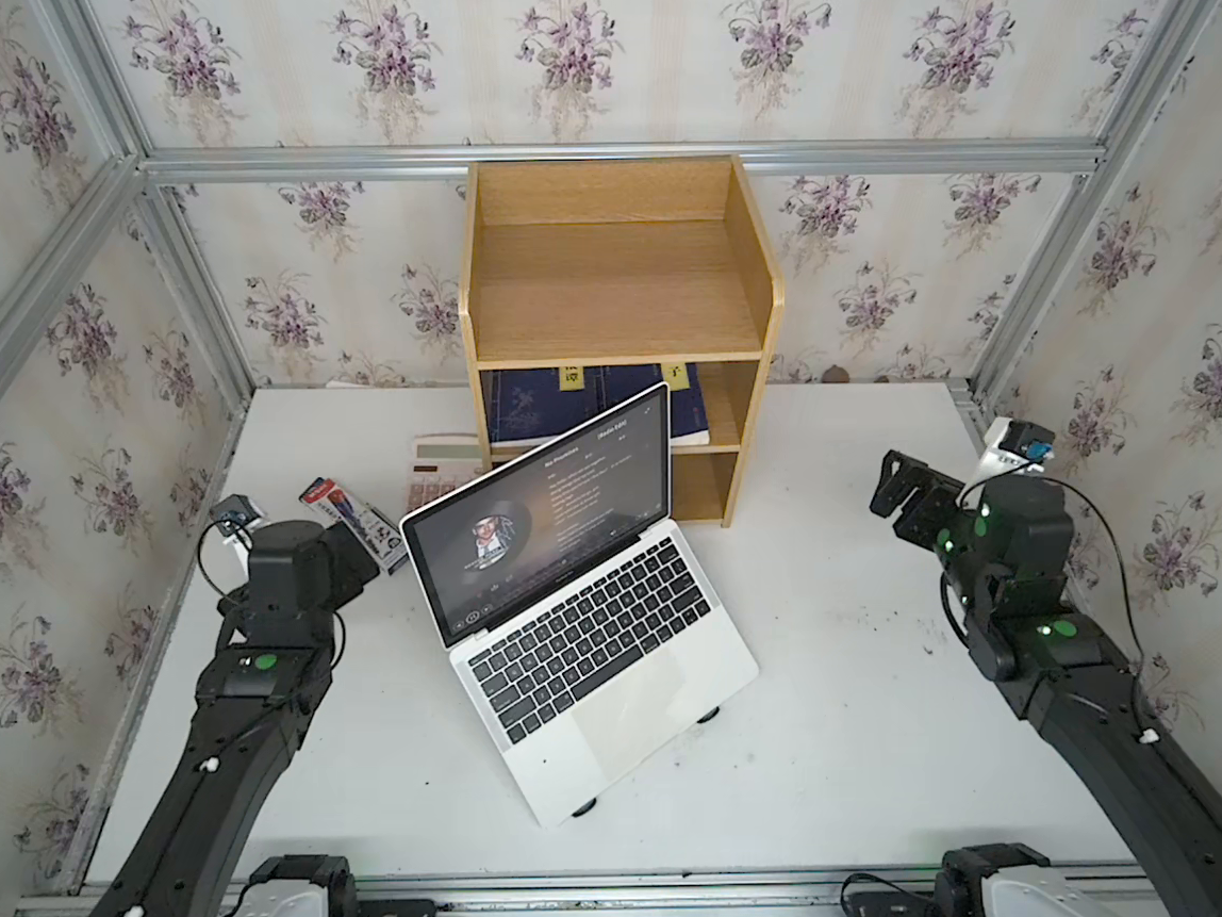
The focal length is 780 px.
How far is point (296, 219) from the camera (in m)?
1.06
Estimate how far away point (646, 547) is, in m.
0.91
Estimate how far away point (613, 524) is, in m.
0.87
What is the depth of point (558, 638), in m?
0.85
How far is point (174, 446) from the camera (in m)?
1.09
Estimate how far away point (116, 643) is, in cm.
94.2
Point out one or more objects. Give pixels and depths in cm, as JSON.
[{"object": "silver laptop", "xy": [561, 584], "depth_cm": 86.4}, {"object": "wooden shelf unit", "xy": [667, 265], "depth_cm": 91.5}, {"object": "pink white calculator", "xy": [438, 462], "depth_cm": 109.8}]
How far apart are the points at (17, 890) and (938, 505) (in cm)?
96.5
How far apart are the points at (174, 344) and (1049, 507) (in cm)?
106.6
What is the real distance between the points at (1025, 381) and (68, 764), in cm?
136.0
